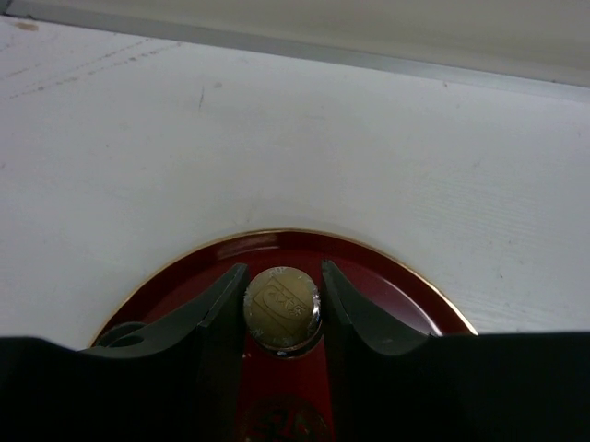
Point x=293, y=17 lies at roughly 358 mm from the camera.
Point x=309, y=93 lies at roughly 341 mm from the camera.
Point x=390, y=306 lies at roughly 267 mm from the camera.
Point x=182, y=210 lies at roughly 311 mm from the camera.
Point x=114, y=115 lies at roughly 352 mm from the camera.
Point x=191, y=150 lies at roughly 330 mm from the camera.
